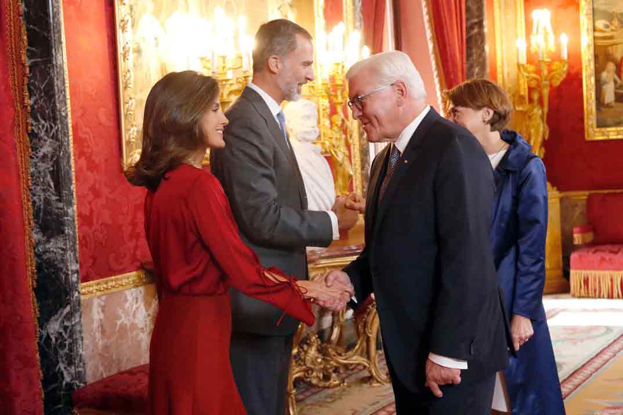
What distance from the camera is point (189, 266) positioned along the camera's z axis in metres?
2.43

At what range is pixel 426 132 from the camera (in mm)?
2334

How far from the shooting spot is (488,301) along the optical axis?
7.38ft

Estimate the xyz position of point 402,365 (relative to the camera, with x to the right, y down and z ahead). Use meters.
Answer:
(0.27, 0.47, 2.36)

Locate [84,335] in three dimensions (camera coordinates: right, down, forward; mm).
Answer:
(-1188, 669, 4156)

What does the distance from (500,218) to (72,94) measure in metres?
2.32

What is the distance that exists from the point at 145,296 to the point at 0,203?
133 centimetres

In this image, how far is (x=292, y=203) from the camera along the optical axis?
2973 mm

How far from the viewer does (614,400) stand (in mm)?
4836

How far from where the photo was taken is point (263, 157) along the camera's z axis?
282 cm

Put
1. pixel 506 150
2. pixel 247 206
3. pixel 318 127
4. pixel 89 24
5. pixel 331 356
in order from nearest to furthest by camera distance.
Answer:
1. pixel 247 206
2. pixel 506 150
3. pixel 89 24
4. pixel 331 356
5. pixel 318 127

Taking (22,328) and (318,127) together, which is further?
(318,127)

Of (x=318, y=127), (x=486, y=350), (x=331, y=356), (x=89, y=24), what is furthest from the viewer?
(x=318, y=127)

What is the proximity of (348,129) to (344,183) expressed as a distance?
25.6 inches

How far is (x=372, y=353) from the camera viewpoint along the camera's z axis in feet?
17.6

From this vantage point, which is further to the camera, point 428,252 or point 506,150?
point 506,150

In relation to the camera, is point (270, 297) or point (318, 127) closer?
point (270, 297)

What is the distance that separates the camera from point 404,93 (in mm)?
2391

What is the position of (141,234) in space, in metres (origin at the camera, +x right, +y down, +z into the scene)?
(-0.99, 0.16, 4.65)

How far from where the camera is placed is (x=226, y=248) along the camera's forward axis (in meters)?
2.40

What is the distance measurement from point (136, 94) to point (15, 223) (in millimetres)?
1309

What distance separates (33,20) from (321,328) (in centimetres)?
323

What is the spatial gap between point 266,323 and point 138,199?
6.52 feet
